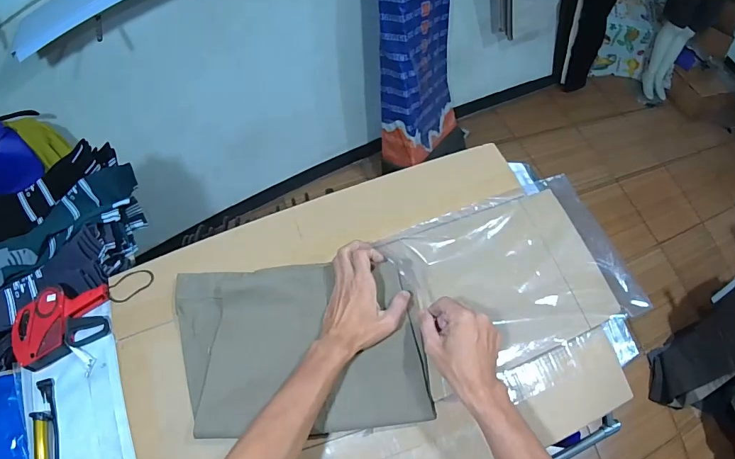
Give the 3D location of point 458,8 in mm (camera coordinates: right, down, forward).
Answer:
(403, -981, 1717)

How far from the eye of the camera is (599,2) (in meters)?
1.747

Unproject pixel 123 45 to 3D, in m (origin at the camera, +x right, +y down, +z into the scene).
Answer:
(-0.835, -0.670, 1.252)

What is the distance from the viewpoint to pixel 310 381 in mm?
497

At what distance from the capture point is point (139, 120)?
142.3 centimetres

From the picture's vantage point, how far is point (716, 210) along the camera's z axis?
1705mm

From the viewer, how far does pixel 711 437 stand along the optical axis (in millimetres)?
1231

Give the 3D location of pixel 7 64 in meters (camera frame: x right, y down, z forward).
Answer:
(-1.224, -0.626, 1.043)

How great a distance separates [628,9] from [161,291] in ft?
9.100

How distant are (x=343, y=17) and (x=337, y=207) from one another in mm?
1185

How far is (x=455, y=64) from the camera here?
1.861 meters

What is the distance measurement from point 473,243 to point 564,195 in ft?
0.707

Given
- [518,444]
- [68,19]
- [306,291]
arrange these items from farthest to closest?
[68,19]
[306,291]
[518,444]

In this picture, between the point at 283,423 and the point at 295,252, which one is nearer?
the point at 283,423

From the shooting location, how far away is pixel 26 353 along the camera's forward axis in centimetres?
57.0

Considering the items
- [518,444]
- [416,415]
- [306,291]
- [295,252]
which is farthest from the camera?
[295,252]

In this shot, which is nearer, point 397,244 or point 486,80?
point 397,244

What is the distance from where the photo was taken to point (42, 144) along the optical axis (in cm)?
109.9

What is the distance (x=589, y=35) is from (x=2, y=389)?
268.1 centimetres

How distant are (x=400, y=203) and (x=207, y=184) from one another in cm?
125.1

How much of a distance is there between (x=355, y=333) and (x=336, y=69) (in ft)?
4.666

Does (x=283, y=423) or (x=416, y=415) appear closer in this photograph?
(x=283, y=423)

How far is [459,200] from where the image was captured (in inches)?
28.84
